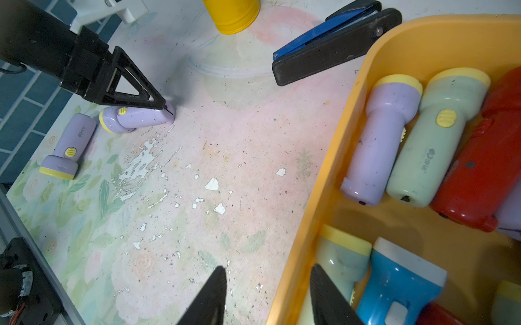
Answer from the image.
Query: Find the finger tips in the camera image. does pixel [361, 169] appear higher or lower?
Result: Higher
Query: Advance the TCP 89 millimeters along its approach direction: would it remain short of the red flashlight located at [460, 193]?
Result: No
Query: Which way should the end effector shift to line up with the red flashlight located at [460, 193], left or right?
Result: Right
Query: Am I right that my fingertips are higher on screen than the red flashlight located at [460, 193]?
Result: No
